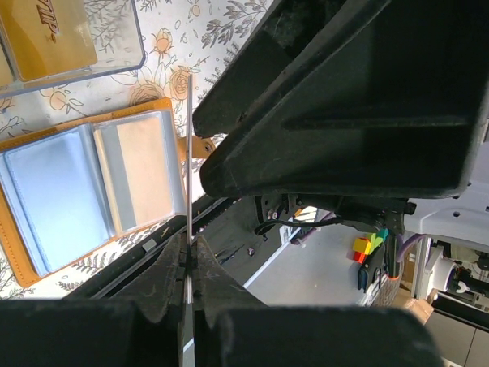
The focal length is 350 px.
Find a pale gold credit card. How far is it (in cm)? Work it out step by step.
Position in the image: (41, 24)
Edge pixels: (5, 41), (87, 21)
Span in pixels = sqrt((87 - 5)^2 + (41 - 21)^2) = 84 px
Actual span ≈ 5.5 cm
Distance from the camera = focal length * actual span / span in pixels = 350 * 5.5 / 84 = 22.9 cm
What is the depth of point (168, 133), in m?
0.282
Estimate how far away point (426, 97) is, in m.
0.102
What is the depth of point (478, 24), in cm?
8.5
